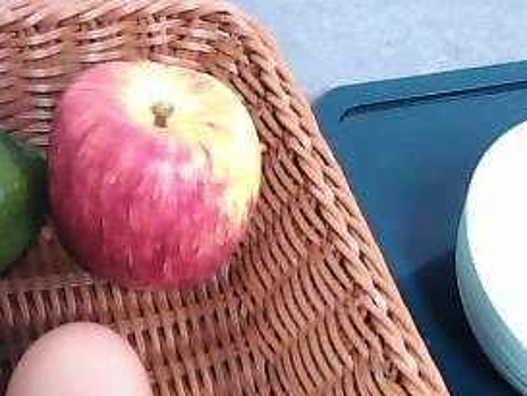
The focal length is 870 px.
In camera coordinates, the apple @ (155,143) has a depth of 10.7 in.
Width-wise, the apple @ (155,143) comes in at 2.7 in.
